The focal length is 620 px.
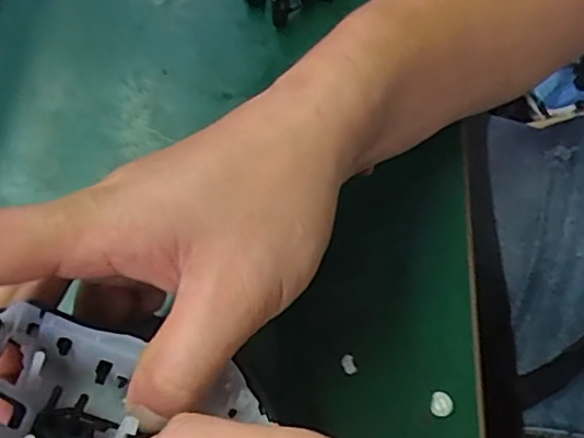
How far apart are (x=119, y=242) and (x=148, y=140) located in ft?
0.49

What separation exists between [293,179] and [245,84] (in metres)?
0.15

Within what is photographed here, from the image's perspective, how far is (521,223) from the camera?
1.291 feet

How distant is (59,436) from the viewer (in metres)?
0.21

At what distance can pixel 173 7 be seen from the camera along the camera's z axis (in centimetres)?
36.5

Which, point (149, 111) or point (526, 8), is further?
point (149, 111)

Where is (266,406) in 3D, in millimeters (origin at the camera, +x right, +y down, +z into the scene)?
(-9, 69, 227)

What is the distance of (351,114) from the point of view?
226 mm

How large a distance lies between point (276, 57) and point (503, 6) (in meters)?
0.13

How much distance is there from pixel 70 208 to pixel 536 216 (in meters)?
0.30

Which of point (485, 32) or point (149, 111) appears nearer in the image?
point (485, 32)

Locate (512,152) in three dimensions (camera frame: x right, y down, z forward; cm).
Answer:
(14.5, -4.4, 40.8)

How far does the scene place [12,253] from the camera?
184mm

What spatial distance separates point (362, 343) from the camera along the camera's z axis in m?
0.29

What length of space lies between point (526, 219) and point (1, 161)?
311 mm

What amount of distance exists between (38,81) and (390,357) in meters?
0.24

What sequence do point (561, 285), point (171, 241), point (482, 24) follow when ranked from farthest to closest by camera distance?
point (561, 285) > point (482, 24) > point (171, 241)

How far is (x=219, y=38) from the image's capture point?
1.172 ft

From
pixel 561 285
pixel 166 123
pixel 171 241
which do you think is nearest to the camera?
pixel 171 241

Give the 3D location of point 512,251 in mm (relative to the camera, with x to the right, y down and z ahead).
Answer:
(140, 21, 393)

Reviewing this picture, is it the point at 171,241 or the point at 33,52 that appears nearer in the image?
the point at 171,241

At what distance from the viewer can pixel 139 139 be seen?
33.2 cm

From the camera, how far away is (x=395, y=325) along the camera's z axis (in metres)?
0.29
